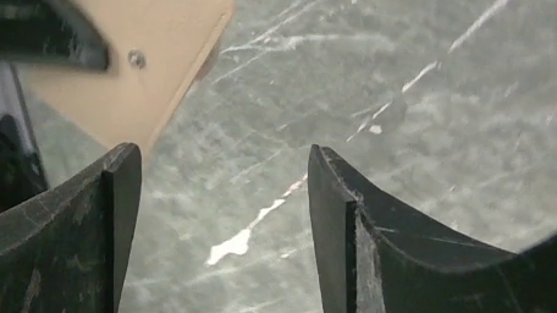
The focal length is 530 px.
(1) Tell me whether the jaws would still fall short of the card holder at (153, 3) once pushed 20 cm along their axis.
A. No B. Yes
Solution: A.
